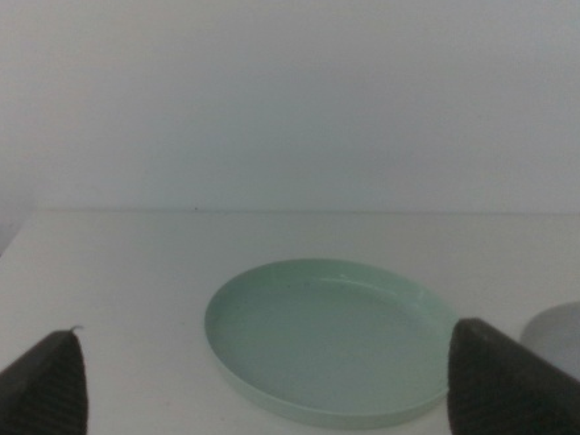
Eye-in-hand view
Checking alignment with the mint green bowl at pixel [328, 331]: does the arm go left or right? right
how far ahead along the gripper direction is the mint green bowl
(Unit: inches) No need to be exact. 11 in
